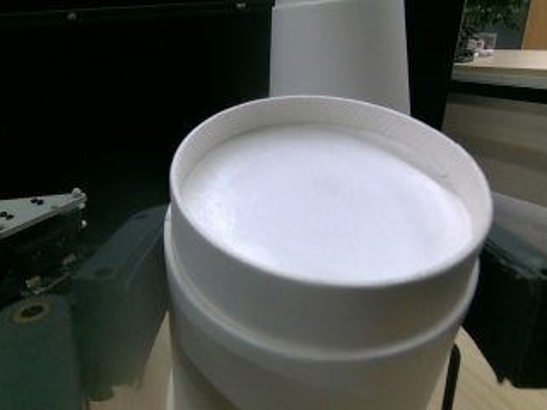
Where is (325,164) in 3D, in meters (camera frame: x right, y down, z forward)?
(0.012, -0.009, 0.088)

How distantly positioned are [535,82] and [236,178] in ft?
5.036

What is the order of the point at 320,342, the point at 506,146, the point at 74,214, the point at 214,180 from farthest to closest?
the point at 506,146, the point at 74,214, the point at 214,180, the point at 320,342

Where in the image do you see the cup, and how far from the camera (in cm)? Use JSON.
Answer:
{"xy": [329, 240], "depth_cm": 7.2}

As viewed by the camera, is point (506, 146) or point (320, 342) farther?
point (506, 146)

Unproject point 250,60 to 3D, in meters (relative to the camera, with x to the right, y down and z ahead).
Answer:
(-0.082, -0.510, 1.308)

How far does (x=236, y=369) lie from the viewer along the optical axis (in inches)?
2.60

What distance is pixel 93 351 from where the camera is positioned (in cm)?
7.0

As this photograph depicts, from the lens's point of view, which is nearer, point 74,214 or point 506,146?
point 74,214

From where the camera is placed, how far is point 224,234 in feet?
0.232

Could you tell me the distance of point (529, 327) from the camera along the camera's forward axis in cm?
7.1

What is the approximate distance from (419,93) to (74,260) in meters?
1.216

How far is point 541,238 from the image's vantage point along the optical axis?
1.604m

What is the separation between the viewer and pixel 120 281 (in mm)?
68

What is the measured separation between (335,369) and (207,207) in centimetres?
3.8

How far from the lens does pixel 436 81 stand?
4.000ft

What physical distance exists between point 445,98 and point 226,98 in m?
0.750

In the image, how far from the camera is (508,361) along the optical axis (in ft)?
0.252
